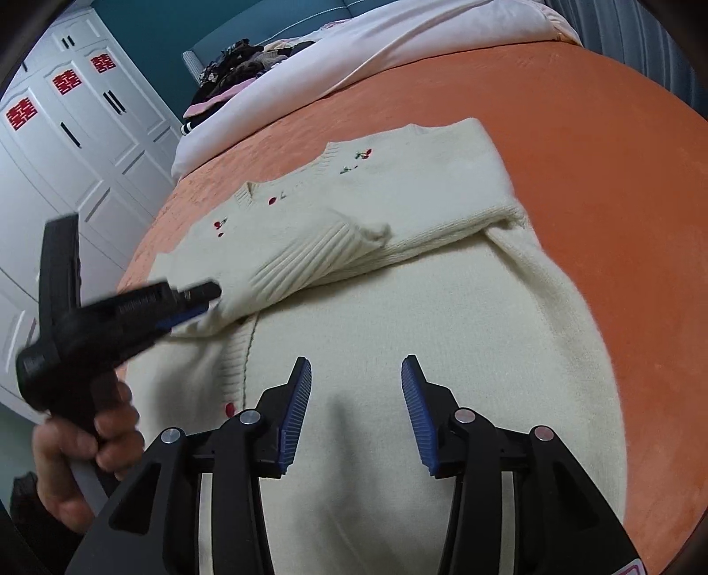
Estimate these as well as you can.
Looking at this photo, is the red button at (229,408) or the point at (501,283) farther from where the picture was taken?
red button at (229,408)
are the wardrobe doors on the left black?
No, the wardrobe doors are white.
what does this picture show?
A partly folded knit garment lies on a bed, with gripper jaws in front and a hand holding another gripper at the left.
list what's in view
Sweater, bed, wardrobe, pile of clothes, grippers, a hand
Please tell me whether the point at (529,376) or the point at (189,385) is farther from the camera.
point at (189,385)
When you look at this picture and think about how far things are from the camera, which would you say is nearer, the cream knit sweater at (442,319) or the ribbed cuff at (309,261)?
cream knit sweater
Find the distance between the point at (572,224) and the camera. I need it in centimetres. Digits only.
15.5
